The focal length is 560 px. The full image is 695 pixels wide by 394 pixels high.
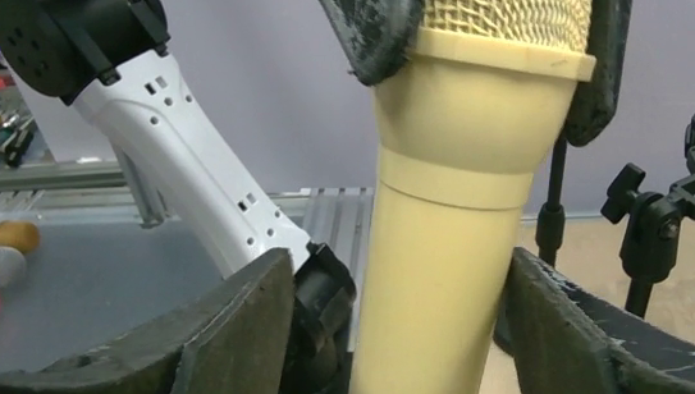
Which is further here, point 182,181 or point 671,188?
point 182,181

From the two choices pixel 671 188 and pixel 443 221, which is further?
pixel 671 188

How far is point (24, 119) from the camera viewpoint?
1.137m

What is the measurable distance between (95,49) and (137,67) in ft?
0.096

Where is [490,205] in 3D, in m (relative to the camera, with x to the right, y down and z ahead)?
(0.030, 0.002, 0.114)

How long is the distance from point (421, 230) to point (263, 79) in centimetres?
61.3

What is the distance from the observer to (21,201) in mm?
878

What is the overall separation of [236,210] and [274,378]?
318 mm

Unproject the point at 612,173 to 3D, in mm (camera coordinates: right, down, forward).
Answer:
(348, -31, 699)

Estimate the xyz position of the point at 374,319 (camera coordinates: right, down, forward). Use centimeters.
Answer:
(0.7, 2.8, 12.9)

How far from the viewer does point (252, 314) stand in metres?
0.113

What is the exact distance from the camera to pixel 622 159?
2.252 ft

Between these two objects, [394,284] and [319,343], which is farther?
[319,343]

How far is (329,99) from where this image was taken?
0.703 m

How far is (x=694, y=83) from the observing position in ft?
2.029

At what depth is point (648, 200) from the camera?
0.227m

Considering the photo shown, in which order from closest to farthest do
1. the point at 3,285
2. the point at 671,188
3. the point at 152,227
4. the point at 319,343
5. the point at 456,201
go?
the point at 456,201
the point at 671,188
the point at 319,343
the point at 3,285
the point at 152,227

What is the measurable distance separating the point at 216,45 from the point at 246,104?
0.081 m

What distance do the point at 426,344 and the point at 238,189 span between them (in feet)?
1.057

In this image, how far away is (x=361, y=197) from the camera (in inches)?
30.22

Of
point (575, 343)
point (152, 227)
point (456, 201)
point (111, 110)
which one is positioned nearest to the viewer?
point (575, 343)

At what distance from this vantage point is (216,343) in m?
0.091

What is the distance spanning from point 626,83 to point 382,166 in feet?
2.024
